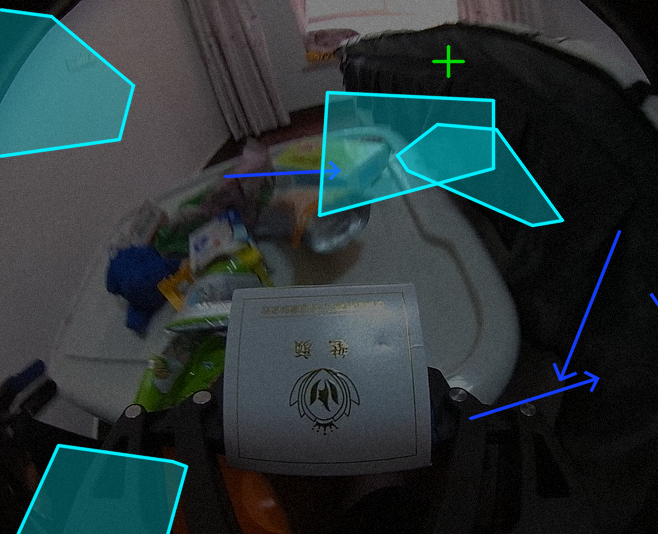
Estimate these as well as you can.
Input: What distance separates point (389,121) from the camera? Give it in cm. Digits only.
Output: 42.3
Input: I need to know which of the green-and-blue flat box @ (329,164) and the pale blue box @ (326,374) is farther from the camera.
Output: green-and-blue flat box
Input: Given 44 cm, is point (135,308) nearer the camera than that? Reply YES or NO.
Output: YES
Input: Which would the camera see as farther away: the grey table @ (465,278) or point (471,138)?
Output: point (471,138)
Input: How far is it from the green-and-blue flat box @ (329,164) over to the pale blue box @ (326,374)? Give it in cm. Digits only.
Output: 24.5
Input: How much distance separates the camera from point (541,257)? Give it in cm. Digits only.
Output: 13.9
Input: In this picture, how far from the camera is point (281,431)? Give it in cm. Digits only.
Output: 6.3
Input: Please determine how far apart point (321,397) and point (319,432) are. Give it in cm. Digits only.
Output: 1.1
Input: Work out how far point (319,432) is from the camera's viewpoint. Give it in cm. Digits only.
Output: 6.3
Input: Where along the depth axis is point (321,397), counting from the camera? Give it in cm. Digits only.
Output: 6.7
